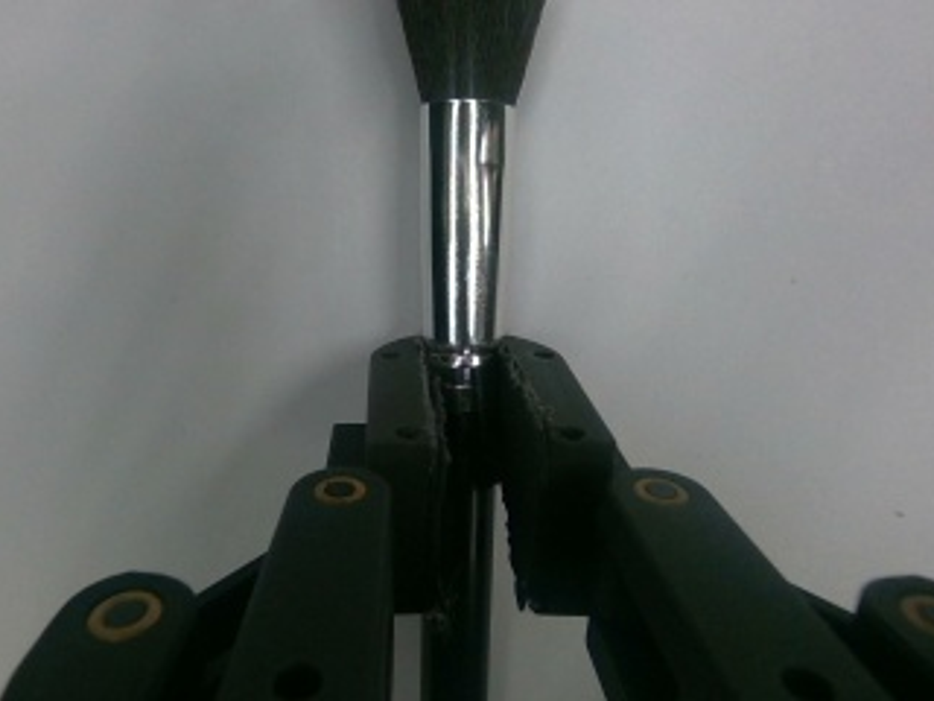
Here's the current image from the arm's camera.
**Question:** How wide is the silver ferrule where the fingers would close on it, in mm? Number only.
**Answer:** 10

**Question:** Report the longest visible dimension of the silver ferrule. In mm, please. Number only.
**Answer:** 34

